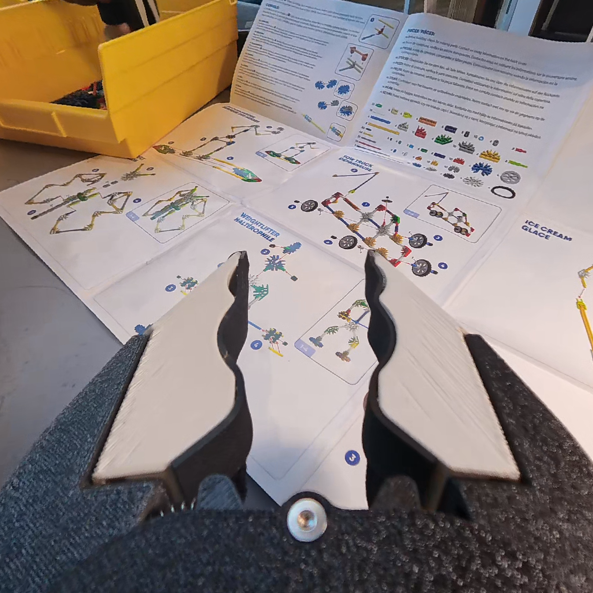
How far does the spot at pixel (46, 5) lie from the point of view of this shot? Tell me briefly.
It's 45.3 cm away.

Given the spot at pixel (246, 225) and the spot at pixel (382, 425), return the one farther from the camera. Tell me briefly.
My answer is the spot at pixel (246, 225).

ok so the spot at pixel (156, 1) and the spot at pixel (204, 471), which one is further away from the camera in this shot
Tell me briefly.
Probably the spot at pixel (156, 1).

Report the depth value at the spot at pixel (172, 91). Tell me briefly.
Its depth is about 39.9 cm.

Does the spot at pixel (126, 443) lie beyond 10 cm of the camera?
Nope

